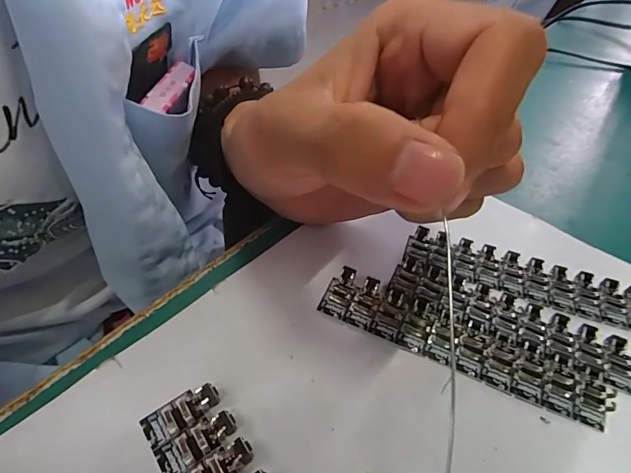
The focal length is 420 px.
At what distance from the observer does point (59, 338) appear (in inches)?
10.27

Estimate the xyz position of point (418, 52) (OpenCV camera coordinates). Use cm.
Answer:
(3.1, -5.6, 12.7)

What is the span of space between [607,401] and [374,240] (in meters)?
0.113

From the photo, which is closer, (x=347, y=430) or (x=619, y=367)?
(x=347, y=430)

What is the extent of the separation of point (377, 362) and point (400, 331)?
0.016 m

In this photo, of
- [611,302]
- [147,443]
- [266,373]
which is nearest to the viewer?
[147,443]

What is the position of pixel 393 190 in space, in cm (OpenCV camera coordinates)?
(1.9, -1.1, 10.4)

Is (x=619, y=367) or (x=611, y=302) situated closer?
(x=619, y=367)

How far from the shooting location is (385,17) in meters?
0.133

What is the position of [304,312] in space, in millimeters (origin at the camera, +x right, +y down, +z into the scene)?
(-4, 31, 169)

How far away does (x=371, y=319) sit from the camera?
0.165 metres

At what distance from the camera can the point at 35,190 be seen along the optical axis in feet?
0.643

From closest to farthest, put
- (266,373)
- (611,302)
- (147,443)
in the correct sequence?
(147,443) < (266,373) < (611,302)

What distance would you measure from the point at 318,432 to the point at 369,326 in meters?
0.046

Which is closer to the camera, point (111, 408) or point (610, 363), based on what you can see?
point (111, 408)

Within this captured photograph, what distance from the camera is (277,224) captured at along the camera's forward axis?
208 mm

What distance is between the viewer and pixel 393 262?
19.6cm

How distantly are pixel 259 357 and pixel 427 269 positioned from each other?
8.4cm

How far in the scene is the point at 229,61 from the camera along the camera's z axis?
0.974 ft

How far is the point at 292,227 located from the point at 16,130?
0.401ft

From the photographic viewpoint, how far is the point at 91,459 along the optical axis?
4.83 inches

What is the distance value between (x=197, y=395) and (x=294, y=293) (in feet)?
0.189

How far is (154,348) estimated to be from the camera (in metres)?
0.151
